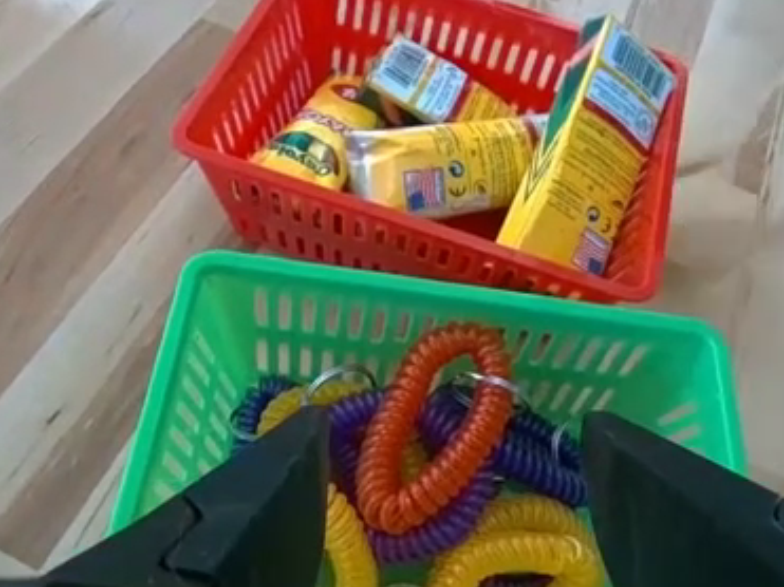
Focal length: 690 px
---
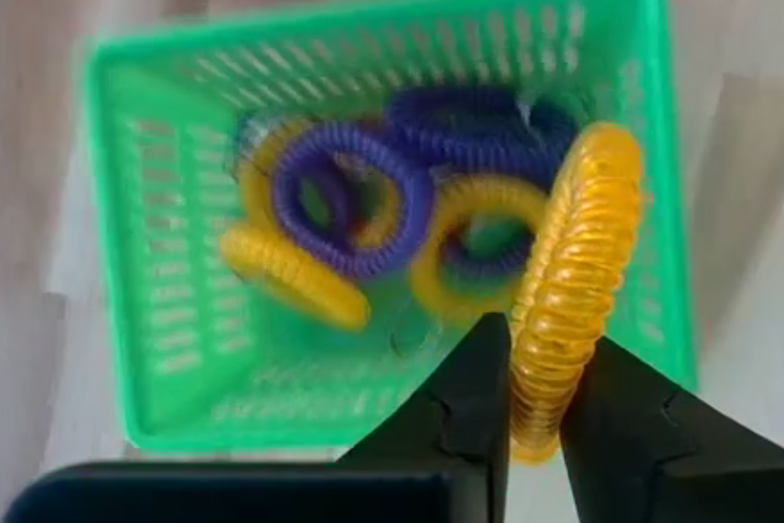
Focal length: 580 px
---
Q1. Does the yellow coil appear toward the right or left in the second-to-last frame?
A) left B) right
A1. B

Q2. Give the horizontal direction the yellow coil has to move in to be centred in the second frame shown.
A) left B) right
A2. A

